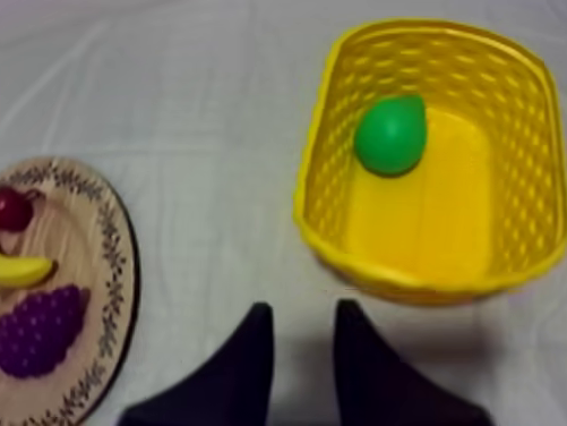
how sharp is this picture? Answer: pretty soft and blurry
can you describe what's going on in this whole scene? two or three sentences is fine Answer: a yellow basket with a rounded green toy fruit or veggie inside sits on a pale cloth. at the left edge there's a round plate with a patterned rim holding a purple bunch of grapes, a yellow banana and a dark red fruit. two dark gripper fingers poke in from the bottom.
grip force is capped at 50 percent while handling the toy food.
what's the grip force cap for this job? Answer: 50 percent
Which one's further back, the spot at pixel (426, 290) or the green toy pear at (389, 135)? Answer: The green toy pear at (389, 135).
Need to know if the spot at pixel (155, 25) is further from the camera than the spot at pixel (139, 145). Answer: Yes.
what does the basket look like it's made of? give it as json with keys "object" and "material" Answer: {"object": "basket", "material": "plastic"}
